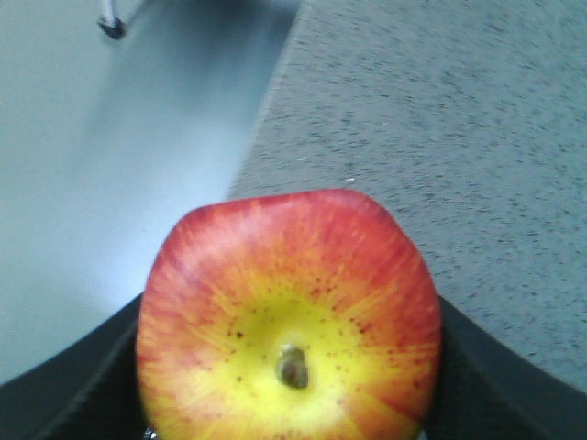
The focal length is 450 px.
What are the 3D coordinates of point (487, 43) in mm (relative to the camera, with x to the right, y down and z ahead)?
(129, -106, 301)

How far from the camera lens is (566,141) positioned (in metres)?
0.29

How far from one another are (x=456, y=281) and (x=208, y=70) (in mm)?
1074

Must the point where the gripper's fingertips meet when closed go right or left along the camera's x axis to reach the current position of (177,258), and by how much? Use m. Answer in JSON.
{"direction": "left", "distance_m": 0.023}

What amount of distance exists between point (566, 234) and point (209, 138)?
3.248 feet

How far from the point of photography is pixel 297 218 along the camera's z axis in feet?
0.30

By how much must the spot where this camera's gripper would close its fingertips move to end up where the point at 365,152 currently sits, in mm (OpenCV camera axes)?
(46, -62, 165)

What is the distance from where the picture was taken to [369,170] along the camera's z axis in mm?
285

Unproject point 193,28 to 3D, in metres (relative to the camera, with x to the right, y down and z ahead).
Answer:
(-0.270, -0.476, 1.237)

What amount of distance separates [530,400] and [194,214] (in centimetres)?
7.1

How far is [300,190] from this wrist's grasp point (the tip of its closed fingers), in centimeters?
16.6

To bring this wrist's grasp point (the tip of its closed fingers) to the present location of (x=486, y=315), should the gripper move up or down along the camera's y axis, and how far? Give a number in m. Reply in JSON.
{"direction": "down", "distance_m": 0.038}

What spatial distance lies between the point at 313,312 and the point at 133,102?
1204 mm

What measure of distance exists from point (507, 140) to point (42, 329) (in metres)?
1.10

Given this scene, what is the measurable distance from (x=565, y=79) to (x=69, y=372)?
1.084 ft

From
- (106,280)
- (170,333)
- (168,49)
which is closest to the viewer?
(170,333)

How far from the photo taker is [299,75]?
0.30m

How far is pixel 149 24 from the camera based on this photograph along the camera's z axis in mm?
1231

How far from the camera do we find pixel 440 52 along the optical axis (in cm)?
30.4

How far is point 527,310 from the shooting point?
10.67 inches

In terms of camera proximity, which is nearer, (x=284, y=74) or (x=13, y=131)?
(x=284, y=74)

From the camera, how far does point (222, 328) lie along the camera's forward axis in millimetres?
85

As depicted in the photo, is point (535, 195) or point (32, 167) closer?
point (535, 195)

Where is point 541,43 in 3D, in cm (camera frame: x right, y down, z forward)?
(16.6, -10.7, 30.4)

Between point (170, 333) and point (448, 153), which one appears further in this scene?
point (448, 153)

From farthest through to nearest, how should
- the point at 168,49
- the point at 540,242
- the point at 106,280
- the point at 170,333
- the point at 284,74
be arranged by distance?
the point at 168,49, the point at 106,280, the point at 284,74, the point at 540,242, the point at 170,333

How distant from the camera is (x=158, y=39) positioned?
4.011 feet
